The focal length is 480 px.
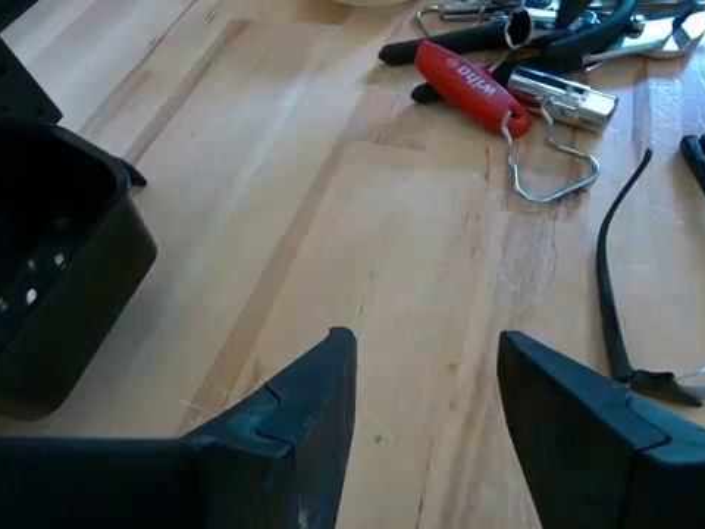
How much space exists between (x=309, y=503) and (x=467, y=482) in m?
0.12

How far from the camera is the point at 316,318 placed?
21.7cm

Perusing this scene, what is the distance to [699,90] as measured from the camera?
0.27m

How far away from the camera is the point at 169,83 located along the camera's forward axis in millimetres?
328

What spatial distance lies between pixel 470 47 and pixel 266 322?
0.22 m

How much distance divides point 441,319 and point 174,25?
0.32m

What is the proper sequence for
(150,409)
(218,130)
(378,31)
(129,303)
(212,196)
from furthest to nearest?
(378,31) → (218,130) → (212,196) → (129,303) → (150,409)

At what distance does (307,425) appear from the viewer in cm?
6.5

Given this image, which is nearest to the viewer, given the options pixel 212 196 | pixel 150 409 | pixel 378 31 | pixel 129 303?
pixel 150 409

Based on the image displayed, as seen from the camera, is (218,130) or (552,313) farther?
(218,130)

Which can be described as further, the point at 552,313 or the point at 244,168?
the point at 244,168

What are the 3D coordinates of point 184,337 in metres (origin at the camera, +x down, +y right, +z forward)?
(0.033, -0.077, 0.220)

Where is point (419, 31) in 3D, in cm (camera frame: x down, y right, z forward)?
(-16.1, 4.6, 32.7)

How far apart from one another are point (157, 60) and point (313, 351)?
328mm

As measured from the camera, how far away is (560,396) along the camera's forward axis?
0.07 metres

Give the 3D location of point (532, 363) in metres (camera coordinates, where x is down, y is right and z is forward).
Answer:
(0.017, 0.032, 0.082)

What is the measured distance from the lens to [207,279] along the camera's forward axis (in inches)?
9.26

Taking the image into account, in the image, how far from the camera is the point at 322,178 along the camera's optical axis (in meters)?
0.26

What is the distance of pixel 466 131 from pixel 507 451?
0.17 metres

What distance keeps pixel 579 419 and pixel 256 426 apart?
0.148 feet

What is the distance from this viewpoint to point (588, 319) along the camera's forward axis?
0.655ft

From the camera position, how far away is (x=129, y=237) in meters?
0.18

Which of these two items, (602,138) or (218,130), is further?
(218,130)
